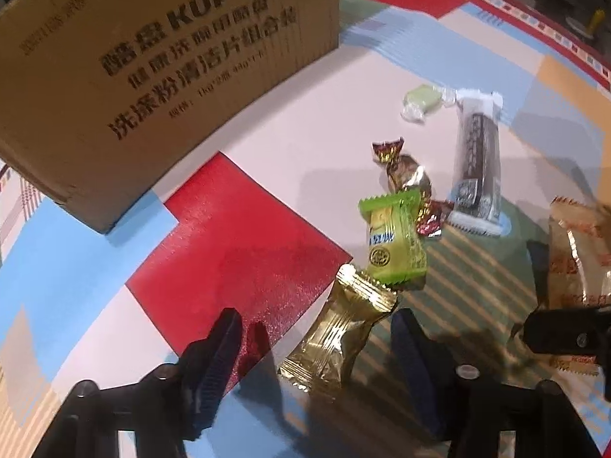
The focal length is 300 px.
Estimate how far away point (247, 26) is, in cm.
13.8
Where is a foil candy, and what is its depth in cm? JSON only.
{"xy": [410, 178], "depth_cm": 13.6}
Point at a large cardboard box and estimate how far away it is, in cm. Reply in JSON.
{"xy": [148, 51], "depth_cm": 10.7}
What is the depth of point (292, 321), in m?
0.133
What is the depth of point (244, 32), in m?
0.140
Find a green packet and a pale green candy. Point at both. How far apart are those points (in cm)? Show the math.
Green packet: at (392, 242), depth ≈ 12.8 cm
Pale green candy: at (422, 100), depth ≈ 16.8 cm
Difference across the image ≈ 9.5 cm
Depth difference = 16.8 − 12.8 = 4.0 cm
Straight-line distance = √(difference across the image² + depth difference²) = √(9.5² + 4.0²) = 10.3 cm
